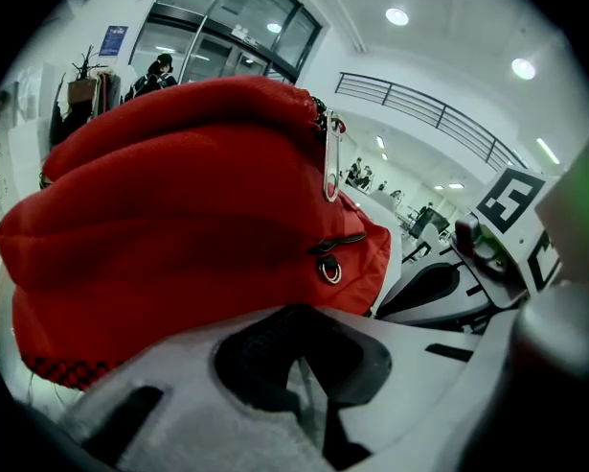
If I'm looking through this camera, how far away is the point at (x=397, y=121)? Answer in a sentence. The point at (x=397, y=121) appears at a camera distance of 253 centimetres.
Camera-wise, the point at (x=256, y=298) or the point at (x=351, y=115), which is closer? Answer in a sentence. Between the point at (x=256, y=298) and the point at (x=351, y=115), the lens is nearest to the point at (x=256, y=298).
Quick one: depth of the point at (x=377, y=138)? Answer in a sentence. The point at (x=377, y=138) has a depth from the camera of 405 centimetres.
Which sits closer to the camera, the point at (x=204, y=295) or the point at (x=373, y=195), in this frame? Answer in a sentence. Between the point at (x=204, y=295) and the point at (x=373, y=195), the one that comes first in depth is the point at (x=204, y=295).
